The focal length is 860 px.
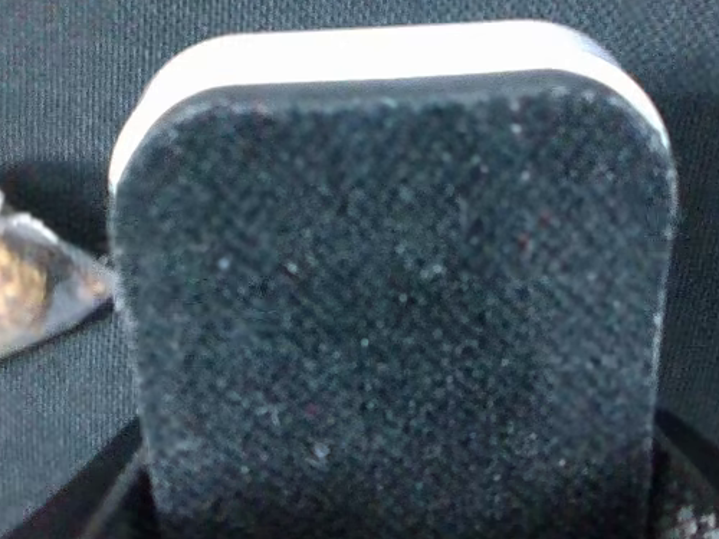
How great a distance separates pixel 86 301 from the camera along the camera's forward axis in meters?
0.20

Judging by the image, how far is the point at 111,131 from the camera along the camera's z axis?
196 mm

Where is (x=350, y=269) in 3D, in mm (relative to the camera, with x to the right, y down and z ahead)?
(-1, 0, 91)

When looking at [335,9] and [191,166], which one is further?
[335,9]

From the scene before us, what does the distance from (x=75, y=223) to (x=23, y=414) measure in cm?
5.3

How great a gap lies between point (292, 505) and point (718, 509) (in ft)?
0.16

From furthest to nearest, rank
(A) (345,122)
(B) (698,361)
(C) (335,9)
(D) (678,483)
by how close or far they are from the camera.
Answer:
(B) (698,361) > (C) (335,9) > (D) (678,483) > (A) (345,122)

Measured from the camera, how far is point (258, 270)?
0.299ft

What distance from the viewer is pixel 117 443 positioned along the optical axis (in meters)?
0.11

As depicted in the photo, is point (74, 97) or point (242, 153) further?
point (74, 97)

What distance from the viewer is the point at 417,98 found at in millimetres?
85

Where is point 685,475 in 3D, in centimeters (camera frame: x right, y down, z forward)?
(3.9, 2.4, 10.3)

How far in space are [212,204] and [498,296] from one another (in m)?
0.03

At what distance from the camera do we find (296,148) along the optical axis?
0.09 m

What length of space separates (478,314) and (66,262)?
12.0 cm

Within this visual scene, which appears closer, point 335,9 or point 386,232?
point 386,232

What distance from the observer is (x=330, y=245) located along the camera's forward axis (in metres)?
0.09

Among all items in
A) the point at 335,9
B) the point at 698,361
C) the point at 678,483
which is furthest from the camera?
the point at 698,361

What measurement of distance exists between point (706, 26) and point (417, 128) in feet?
0.40

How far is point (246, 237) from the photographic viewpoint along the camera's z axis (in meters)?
0.09

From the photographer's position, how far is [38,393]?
0.22 meters

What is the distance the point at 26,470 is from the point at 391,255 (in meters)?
0.17

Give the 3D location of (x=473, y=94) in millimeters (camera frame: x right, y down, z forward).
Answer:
(11, -17, 85)
